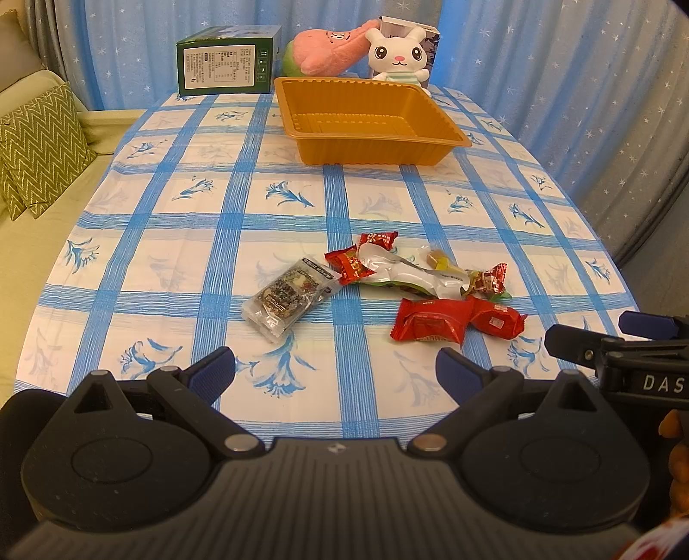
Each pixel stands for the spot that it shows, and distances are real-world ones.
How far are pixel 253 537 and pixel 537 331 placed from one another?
34.9cm

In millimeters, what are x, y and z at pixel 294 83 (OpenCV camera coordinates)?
(-71, -319, 473)

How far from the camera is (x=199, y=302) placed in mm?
271

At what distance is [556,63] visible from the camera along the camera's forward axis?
0.621 m

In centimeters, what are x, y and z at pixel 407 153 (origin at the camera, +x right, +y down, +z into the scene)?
(10.2, -17.2, 43.2)

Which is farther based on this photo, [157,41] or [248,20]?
[157,41]

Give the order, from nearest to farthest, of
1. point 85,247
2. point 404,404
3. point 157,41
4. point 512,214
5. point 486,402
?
1. point 486,402
2. point 404,404
3. point 85,247
4. point 512,214
5. point 157,41

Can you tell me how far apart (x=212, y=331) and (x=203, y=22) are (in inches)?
39.86

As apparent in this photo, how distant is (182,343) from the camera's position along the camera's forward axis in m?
0.243

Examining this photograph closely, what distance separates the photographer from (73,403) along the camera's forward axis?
0.061 m

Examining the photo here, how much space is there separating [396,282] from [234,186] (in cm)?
23.4

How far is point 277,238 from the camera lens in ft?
1.091

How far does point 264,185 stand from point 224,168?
7.0 centimetres

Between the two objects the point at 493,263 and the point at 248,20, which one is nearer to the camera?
the point at 493,263

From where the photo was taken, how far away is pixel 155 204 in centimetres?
34.3

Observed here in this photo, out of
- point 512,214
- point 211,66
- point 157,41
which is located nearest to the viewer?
point 512,214

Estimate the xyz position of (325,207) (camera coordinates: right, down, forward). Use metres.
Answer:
(-0.012, -0.077, 0.374)

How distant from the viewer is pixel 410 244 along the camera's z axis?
1.161 feet

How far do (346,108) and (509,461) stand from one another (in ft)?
1.915

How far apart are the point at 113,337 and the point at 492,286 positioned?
0.361 meters

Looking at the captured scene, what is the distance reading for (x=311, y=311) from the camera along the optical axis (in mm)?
282

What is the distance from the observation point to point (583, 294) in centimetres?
33.9

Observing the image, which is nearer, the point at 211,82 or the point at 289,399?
the point at 289,399
